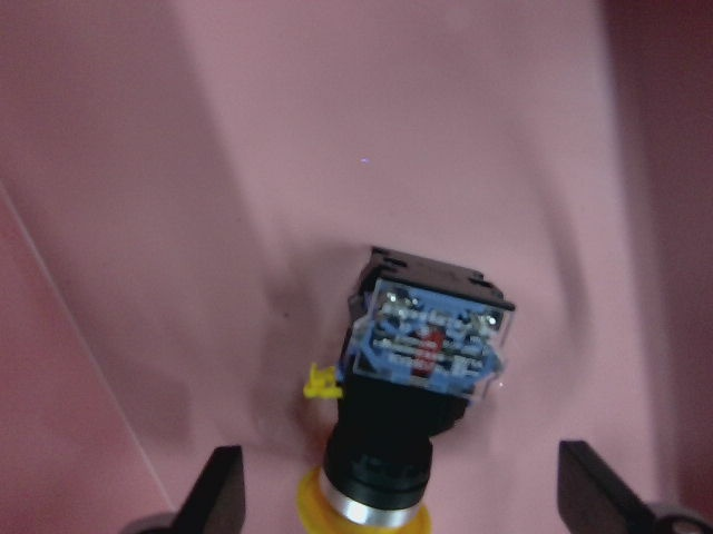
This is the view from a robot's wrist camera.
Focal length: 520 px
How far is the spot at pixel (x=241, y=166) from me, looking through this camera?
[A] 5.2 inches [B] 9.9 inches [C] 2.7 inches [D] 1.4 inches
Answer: A
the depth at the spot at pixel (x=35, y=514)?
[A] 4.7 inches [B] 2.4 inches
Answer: A
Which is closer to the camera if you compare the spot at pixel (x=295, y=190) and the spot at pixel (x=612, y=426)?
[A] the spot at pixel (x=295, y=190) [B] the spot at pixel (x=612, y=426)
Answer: A
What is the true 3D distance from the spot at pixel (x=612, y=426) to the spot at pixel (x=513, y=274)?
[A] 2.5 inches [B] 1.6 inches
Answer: A
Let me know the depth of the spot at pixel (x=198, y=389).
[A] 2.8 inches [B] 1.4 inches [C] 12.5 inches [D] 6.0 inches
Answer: D
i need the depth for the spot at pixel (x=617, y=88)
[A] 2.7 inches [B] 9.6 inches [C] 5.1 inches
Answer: C
